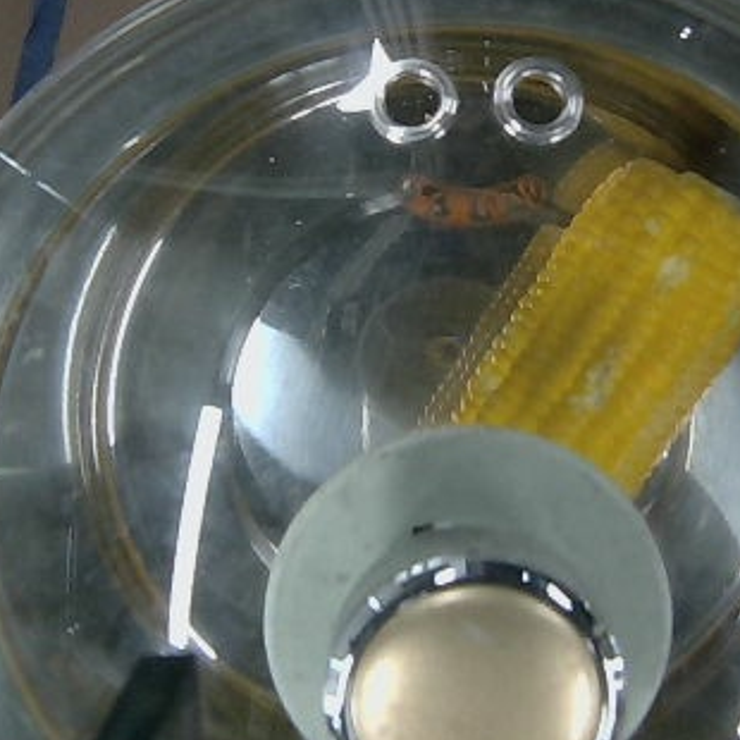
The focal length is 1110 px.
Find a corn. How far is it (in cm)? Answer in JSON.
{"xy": [624, 309], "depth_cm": 24.8}
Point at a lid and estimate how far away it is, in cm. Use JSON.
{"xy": [519, 189], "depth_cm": 29.3}
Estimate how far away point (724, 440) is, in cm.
30.5
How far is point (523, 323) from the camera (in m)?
0.254
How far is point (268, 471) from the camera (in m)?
0.314
